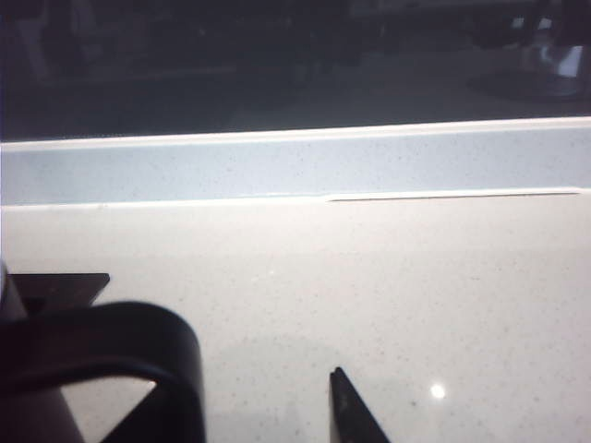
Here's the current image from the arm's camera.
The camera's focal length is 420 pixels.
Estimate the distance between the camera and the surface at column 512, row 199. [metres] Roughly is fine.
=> It's about 0.33 m away.
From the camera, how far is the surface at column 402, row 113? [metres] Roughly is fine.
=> Roughly 0.34 m.
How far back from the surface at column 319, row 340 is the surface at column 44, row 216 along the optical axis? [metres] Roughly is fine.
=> I'd say 0.15 m.
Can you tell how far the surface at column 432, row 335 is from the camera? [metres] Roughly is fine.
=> 0.21 m or so.
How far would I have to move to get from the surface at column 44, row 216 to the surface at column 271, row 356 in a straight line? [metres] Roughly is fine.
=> ~0.27 m
